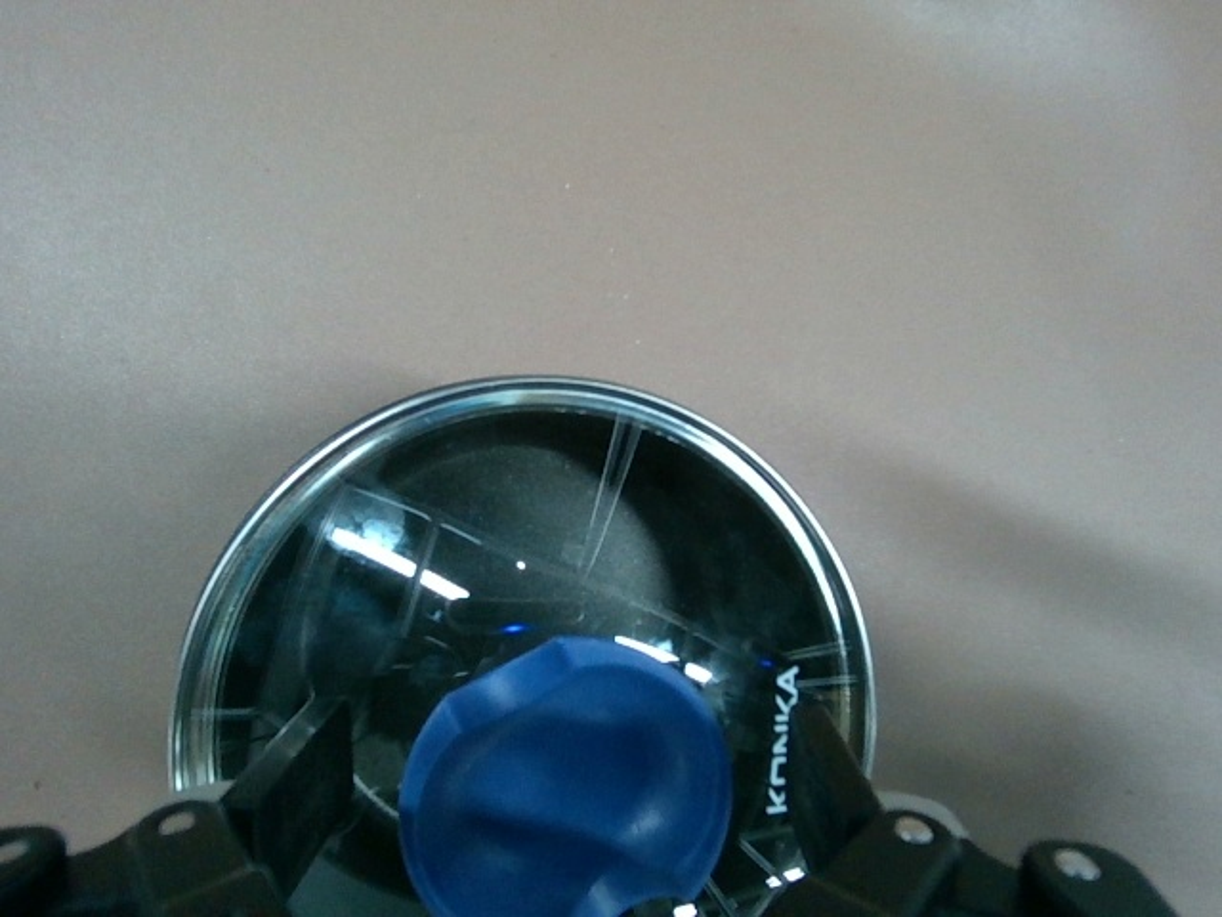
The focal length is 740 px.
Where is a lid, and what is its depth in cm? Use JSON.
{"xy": [493, 516], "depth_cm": 23.4}
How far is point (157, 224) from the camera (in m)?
0.250
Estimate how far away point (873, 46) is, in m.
0.295
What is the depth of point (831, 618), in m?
0.196
